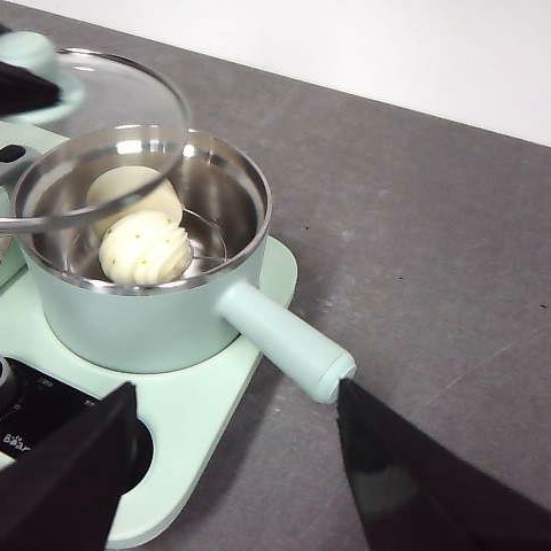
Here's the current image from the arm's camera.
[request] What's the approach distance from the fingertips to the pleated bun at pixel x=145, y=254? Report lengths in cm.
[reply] 19.2
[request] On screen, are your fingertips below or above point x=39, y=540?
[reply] above
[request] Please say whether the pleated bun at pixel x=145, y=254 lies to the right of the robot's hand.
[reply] nope
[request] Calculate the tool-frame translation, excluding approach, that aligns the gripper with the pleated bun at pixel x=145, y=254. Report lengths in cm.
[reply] left by 5.6, down by 3.0
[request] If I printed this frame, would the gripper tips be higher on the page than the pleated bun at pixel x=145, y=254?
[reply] nope
